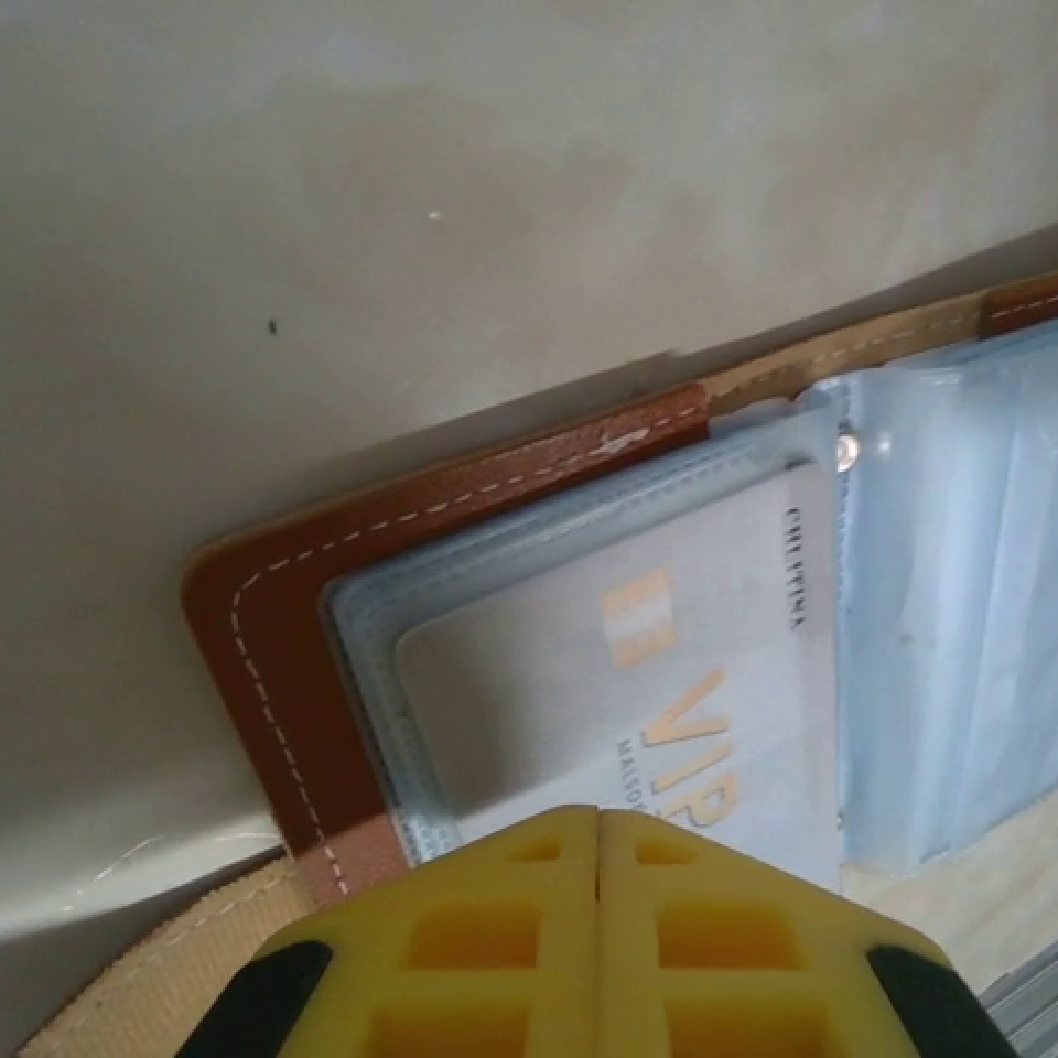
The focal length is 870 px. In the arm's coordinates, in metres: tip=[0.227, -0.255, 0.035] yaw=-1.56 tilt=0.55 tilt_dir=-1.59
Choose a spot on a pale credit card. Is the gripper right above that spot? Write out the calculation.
Pale credit card: at (653, 706)
Spot straight below the gripper: (550, 790)
Error right in the picture ≈ 0.014 m
Error up in the picture ≈ 0.008 m
Picture right, in the arm's axes = (cos(yaw), sin(yaw)) = (cos(-1.56), sin(-1.56)) = (0.011, -1.000)
Picture up, in the arm's axes = (-sin(yaw), cos(yaw)) = (1.000, 0.011)
Move = error right × picture right + error up × picture up = 0.014 × (0.011, -1.000) + 0.008 × (1.000, 0.011) = (0.008, -0.014) m
New position = tip + move = (0.227, -0.255) + (0.008, -0.014) = (0.235, -0.269) m
Distance to move = √(0.008² + (-0.014)²) = 0.016 m
Lined up (within 0.02 m)? 0.016 < 0.02, so yes
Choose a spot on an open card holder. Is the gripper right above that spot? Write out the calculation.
Open card holder: at (265, 640)
Spot straight below the gripper: (550, 790)
Error right in the picture ≈ -0.027 m
Error up in the picture ≈ 0.026 m
Picture right, in the arm's axes = (cos(yaw), sin(yaw)) = (cos(-1.56), sin(-1.56)) = (0.011, -1.000)
Picture up, in the arm's axes = (-sin(yaw), cos(yaw)) = (1.000, 0.011)
Move = error right × picture right + error up × picture up = -0.027 × (0.011, -1.000) + 0.026 × (1.000, 0.011) = (0.026, 0.027) m
New position = tip + move = (0.227, -0.255) + (0.026, 0.027) = (0.253, -0.228) m
Distance to move = √(0.026² + 0.027²) = 0.037 m
Lined up (within 0.02 m)? 0.037 ≥ 0.02, so no
